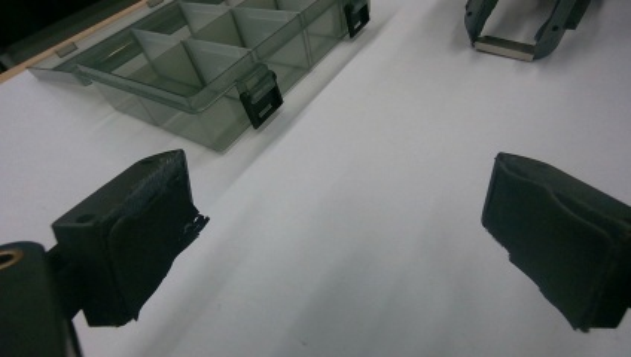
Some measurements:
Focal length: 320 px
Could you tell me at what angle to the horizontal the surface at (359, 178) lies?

0°.

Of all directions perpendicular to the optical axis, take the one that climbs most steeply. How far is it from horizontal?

42°.

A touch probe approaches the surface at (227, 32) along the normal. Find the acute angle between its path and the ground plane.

0°.

